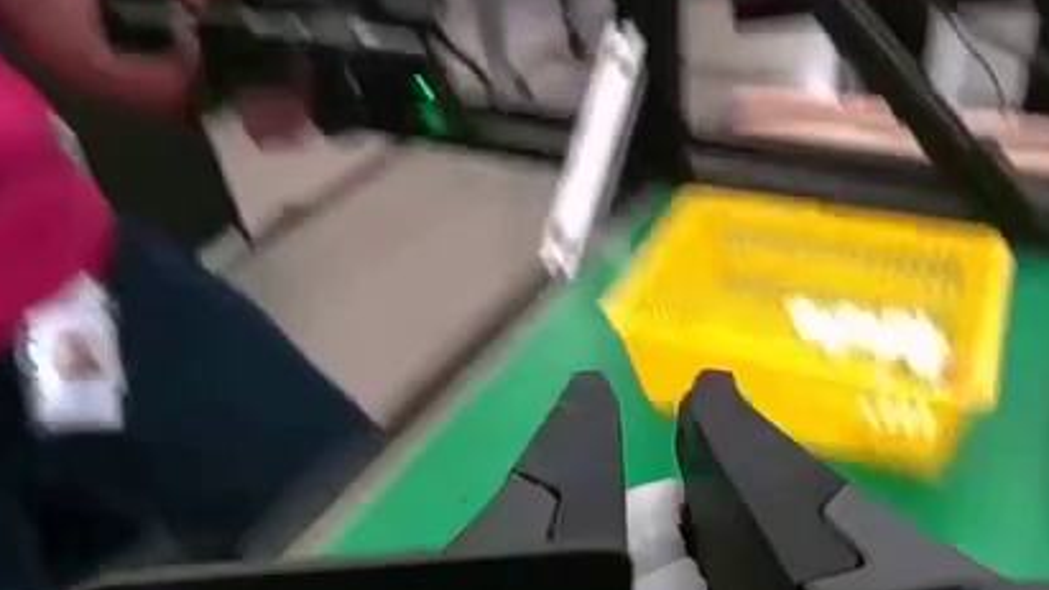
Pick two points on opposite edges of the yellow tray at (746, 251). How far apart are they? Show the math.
Real size: about 16.0 cm
Opposite edges: (606, 300), (1000, 357)
Size in the image = sqrt((1000 - 606)^2 + (357 - 300)^2) = 398 px
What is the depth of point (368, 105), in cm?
53.0
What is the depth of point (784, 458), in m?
0.08
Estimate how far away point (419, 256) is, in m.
2.01
